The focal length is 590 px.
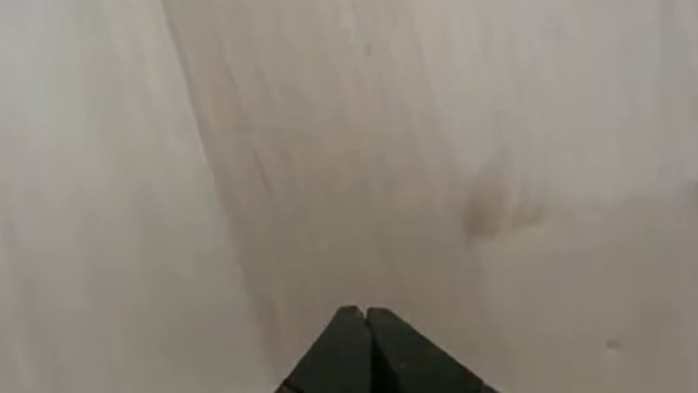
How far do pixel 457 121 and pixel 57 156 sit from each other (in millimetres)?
83

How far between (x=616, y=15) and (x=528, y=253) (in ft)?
0.158

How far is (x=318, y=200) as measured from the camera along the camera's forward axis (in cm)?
12.1

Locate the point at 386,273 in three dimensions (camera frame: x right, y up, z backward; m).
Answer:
(0.007, -0.016, -0.121)

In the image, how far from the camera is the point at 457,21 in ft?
0.394

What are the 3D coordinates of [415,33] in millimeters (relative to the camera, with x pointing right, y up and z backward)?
(13, 32, -120)

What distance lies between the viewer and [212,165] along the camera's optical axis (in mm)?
122

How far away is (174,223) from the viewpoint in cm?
12.2

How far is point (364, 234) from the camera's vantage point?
12.1 cm

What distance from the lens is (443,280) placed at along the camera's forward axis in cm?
12.1

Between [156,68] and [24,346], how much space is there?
67 mm

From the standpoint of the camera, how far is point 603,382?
0.397 ft

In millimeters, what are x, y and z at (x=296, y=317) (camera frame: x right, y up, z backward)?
(-11, -25, -122)

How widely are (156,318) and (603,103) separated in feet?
0.329

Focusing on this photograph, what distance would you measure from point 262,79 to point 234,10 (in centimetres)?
1.5

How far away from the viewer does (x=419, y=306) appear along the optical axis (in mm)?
121

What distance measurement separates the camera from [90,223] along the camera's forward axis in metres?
0.122
